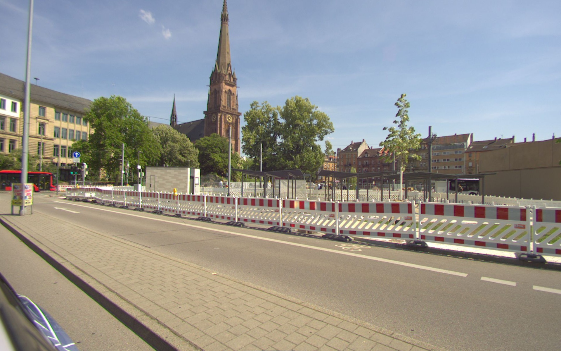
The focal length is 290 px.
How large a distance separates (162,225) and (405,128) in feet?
35.7

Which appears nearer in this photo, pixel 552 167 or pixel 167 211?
pixel 167 211

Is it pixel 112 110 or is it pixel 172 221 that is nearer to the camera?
pixel 172 221

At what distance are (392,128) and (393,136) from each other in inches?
18.7

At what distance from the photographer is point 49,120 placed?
69065 mm

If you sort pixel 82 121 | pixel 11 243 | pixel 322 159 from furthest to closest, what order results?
1. pixel 82 121
2. pixel 322 159
3. pixel 11 243

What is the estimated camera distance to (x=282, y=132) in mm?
61603

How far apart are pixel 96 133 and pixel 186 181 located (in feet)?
183

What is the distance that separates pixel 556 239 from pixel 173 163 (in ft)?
242

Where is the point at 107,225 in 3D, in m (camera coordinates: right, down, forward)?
(-6.00, 1.75, 10.37)

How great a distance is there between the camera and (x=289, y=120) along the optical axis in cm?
6825

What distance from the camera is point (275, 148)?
60320mm

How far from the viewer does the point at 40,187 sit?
42400mm

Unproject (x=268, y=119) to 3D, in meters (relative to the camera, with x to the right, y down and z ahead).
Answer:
(-1.73, -12.80, 70.00)

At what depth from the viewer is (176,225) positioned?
11.0 meters

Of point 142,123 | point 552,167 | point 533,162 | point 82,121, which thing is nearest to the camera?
point 552,167

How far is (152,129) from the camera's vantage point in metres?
75.3

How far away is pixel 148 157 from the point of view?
66982 mm

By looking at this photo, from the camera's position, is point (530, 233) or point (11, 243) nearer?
point (11, 243)

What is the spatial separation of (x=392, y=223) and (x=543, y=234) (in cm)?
574

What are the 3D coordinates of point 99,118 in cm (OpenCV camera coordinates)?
(-4055, -1251, 6682)

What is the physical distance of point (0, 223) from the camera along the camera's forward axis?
33.5 feet

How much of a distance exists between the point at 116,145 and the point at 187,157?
16.4m
